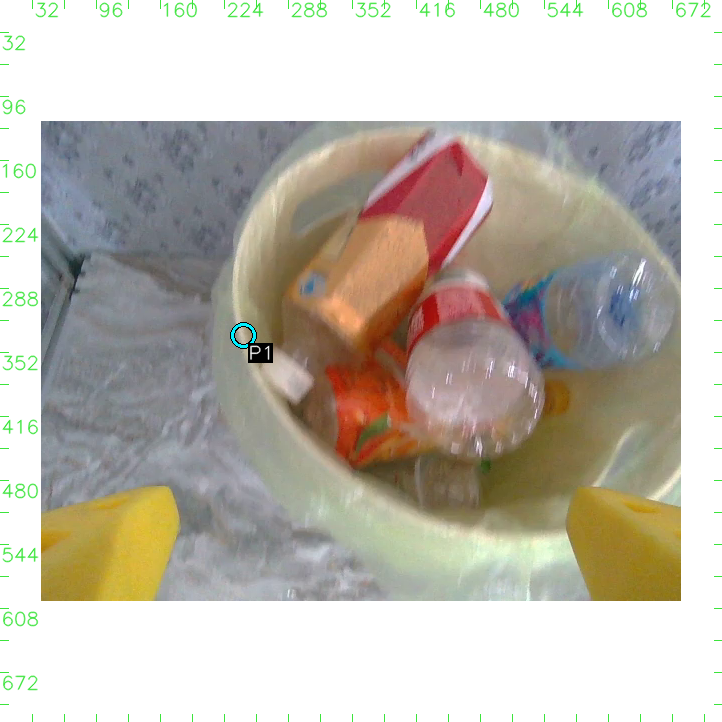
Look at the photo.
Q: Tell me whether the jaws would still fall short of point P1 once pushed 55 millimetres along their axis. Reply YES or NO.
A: YES.
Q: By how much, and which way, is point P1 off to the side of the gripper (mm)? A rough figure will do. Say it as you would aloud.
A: Left by fifty-eight millimetres.
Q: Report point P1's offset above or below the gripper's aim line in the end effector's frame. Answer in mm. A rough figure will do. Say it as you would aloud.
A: Up by six millimetres.
